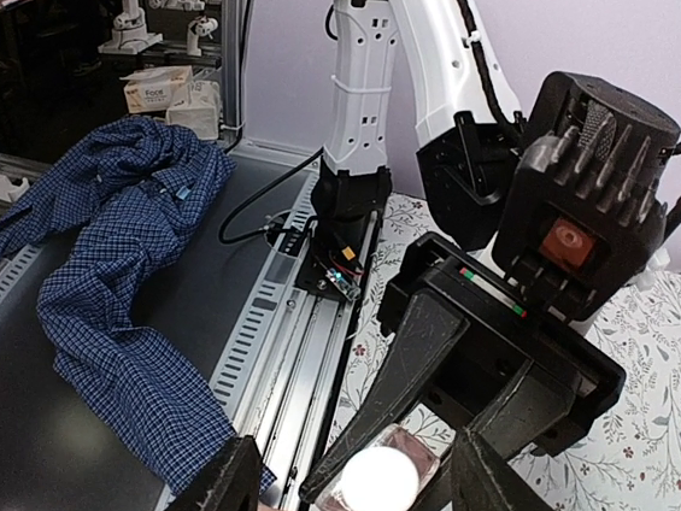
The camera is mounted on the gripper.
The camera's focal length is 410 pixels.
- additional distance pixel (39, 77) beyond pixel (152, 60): 1343 mm
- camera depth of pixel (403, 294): 164 mm
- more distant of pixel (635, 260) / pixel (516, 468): pixel (516, 468)
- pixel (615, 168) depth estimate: 68 mm
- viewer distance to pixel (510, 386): 117 mm
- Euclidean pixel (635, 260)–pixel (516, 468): 409 mm
